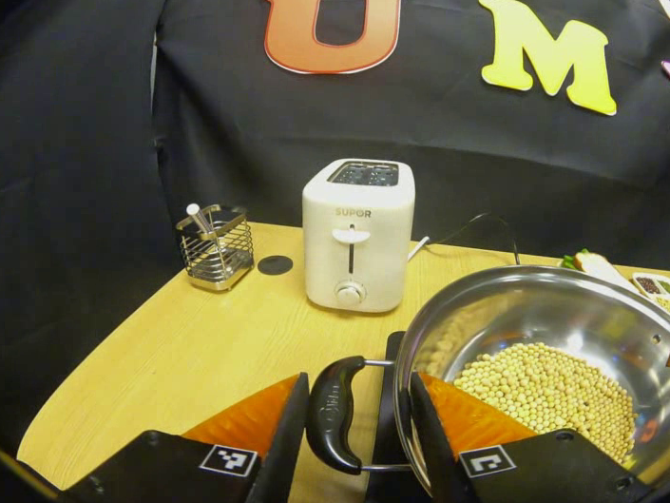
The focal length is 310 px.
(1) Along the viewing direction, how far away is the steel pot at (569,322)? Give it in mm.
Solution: About 215 millimeters
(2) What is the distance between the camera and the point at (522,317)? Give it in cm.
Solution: About 22.9 centimeters
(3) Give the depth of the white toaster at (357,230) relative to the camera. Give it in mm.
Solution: About 297 millimeters
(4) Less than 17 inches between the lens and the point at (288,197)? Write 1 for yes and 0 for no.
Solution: 0
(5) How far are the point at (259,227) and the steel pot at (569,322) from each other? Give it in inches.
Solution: About 21.0 inches
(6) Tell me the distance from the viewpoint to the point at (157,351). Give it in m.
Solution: About 0.269 meters
